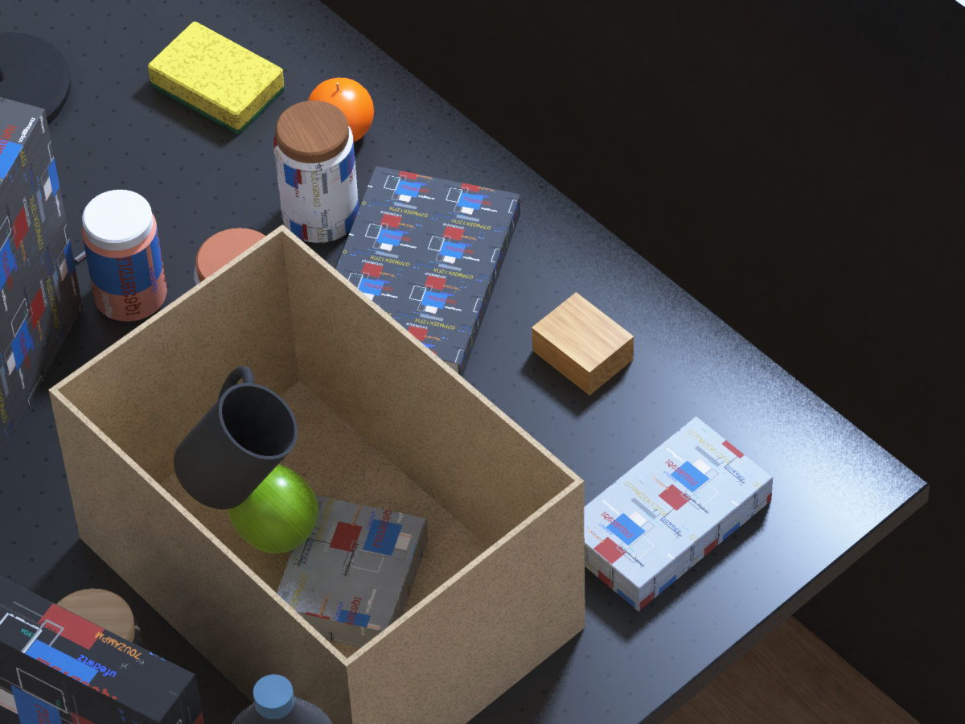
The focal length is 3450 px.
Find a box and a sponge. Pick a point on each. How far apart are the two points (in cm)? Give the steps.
Box: at (354, 569), depth: about 300.5 cm
Sponge: at (216, 77), depth: about 337.0 cm
Gap across the image: about 48.2 cm
Depth gap = 337.0 - 300.5 = 36.5 cm
Total distance = sqrt(gap across the image^2 + depth gap^2) = sqrt(48.2^2 + 36.5^2) = 60.5 cm
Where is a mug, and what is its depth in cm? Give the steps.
Pixel: (236, 443)
Edges: (186, 492), (276, 394)
Apparent size = sqrt((276 - 186)^2 + (492 - 394)^2) = 133 px
Real size: about 11.3 cm
Distance from the camera = focal length * real size / apparent size = 3450 * 11.3 / 133 = 293.1 cm
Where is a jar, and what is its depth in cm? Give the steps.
Pixel: (123, 256)
Edges: (87, 262), (160, 248)
Apparent size = sqrt((160 - 87)^2 + (262 - 248)^2) = 74 px
Real size: about 6.8 cm
Distance from the camera = focal length * real size / apparent size = 3450 * 6.8 / 74 = 317.0 cm
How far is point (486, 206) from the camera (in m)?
3.265
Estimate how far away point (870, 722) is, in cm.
385.0
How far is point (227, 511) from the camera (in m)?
3.090
